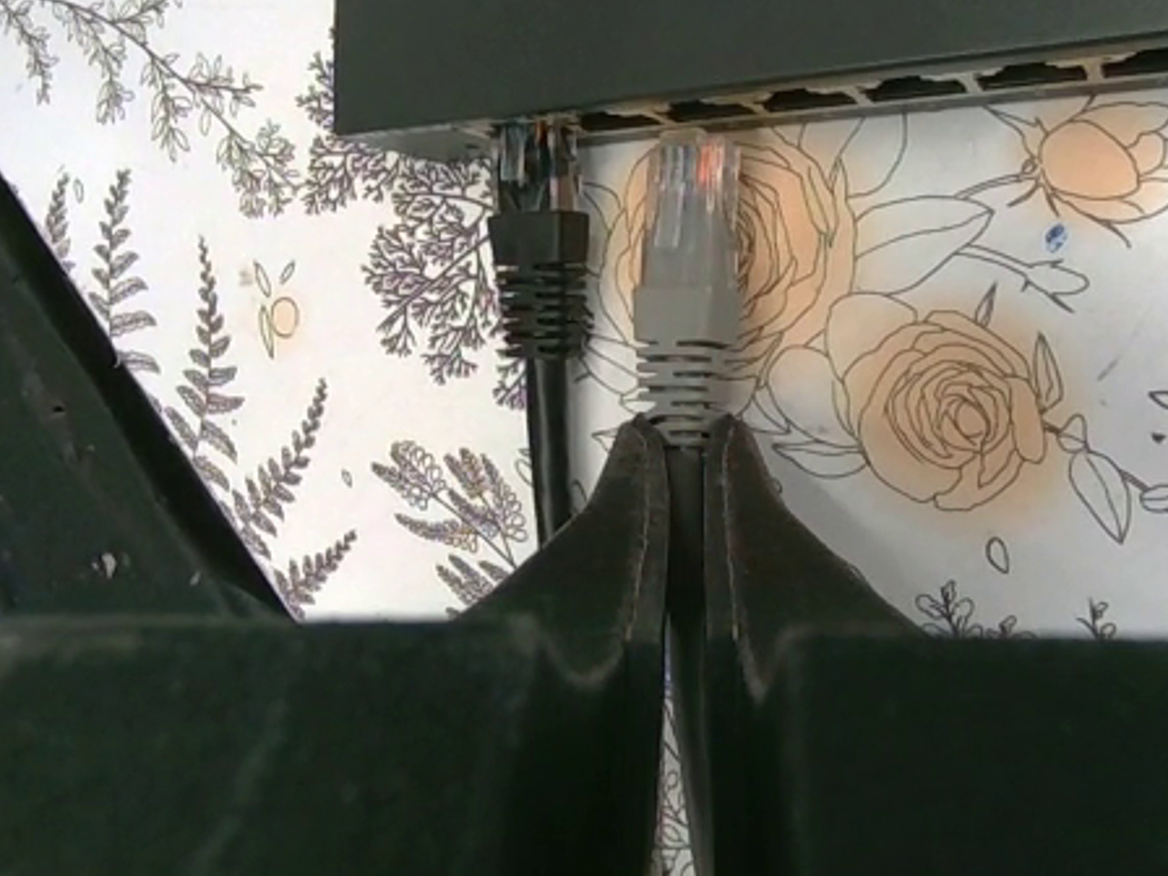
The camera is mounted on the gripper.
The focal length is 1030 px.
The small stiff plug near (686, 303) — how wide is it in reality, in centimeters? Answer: Maybe 1.5 cm.
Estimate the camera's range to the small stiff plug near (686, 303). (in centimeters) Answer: I'd say 14.1 cm.
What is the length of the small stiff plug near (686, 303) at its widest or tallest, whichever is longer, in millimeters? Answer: It comes to about 45 mm.
